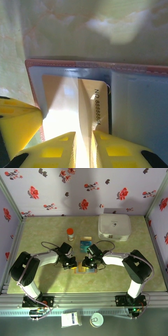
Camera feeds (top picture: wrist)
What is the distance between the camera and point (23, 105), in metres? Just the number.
0.124
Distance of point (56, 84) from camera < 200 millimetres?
yes
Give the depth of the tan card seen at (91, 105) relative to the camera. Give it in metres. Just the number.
0.087
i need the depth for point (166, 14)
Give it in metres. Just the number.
0.056
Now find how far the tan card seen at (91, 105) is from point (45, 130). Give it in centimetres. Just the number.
7.2
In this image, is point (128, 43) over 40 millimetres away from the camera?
yes
